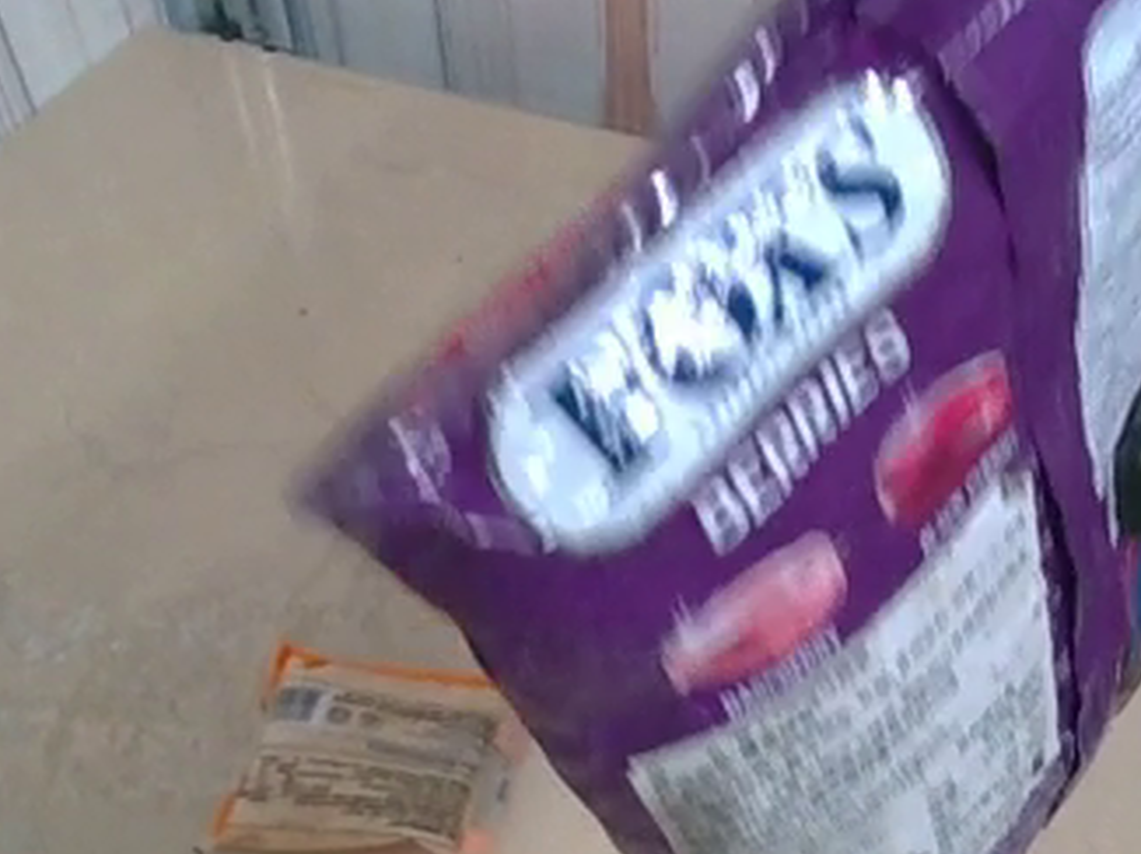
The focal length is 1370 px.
Input: Along the viewing direction, how far away is the small orange packet at x=369, y=757?
Output: 44.8 cm
Input: I need the width of the small orange packet at x=369, y=757.
Output: 8.4 cm
